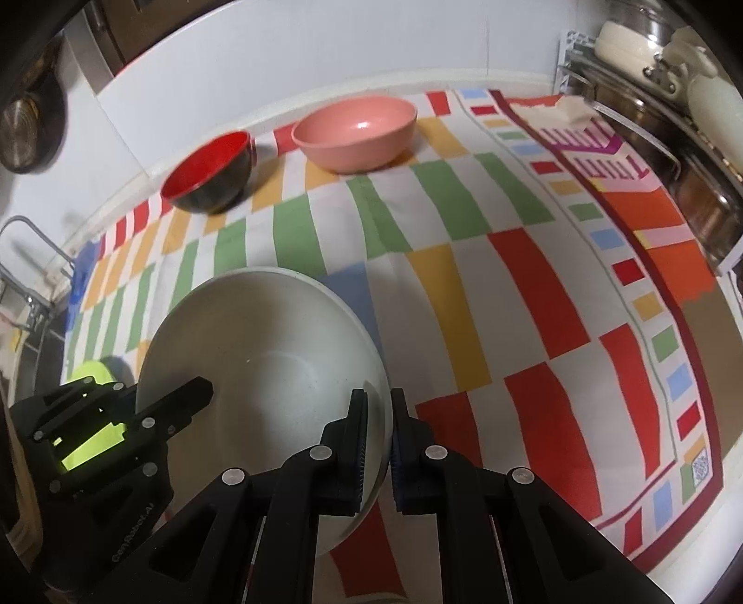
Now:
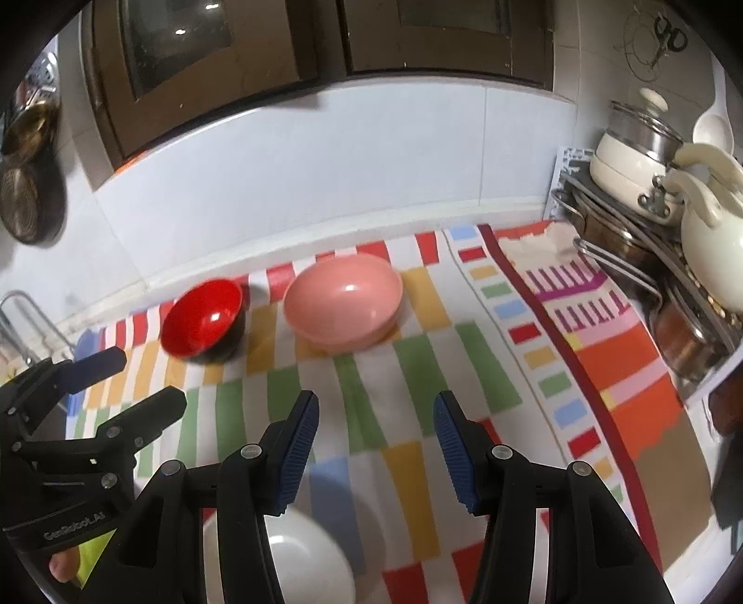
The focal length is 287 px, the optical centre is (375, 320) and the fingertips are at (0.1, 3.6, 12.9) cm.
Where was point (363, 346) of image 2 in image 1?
[378, 165]
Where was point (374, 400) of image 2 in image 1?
[393, 209]
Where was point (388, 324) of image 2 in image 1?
[403, 143]
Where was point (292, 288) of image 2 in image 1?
[302, 124]
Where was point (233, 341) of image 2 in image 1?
[238, 182]
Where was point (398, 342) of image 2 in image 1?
[415, 165]
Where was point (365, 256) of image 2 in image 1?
[375, 96]
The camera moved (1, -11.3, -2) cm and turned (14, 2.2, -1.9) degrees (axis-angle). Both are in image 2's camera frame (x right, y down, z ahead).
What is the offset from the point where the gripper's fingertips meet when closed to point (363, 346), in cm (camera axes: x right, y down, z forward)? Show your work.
In image 1: (378, 165)
Lens distortion: too large to triangulate
Depth: about 28.3 cm
Right of the camera = (x - centre x) * depth / focal length = (363 - 375) * 28.3 / 287 = -1.2 cm
Down from the camera = (y - centre y) * depth / focal length = (346 - 320) * 28.3 / 287 = 2.6 cm
Offset = (right, down, depth) - fingertips = (-1.2, 2.6, 28.3) - (0.1, 3.6, 12.9) = (-1.3, -1.0, 15.4) cm
Would the fingertips close on that exact spot? no
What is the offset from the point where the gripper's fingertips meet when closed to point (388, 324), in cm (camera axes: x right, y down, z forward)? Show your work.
In image 1: (403, 143)
Lens distortion: too large to triangulate
Depth: about 27.8 cm
Right of the camera = (x - centre x) * depth / focal length = (388 - 375) * 27.8 / 287 = 1.3 cm
Down from the camera = (y - centre y) * depth / focal length = (324 - 320) * 27.8 / 287 = 0.4 cm
Offset = (right, down, depth) - fingertips = (1.3, 0.4, 27.8) - (0.1, 3.6, 12.9) = (1.2, -3.2, 14.9) cm
Would the fingertips close on that exact spot? no
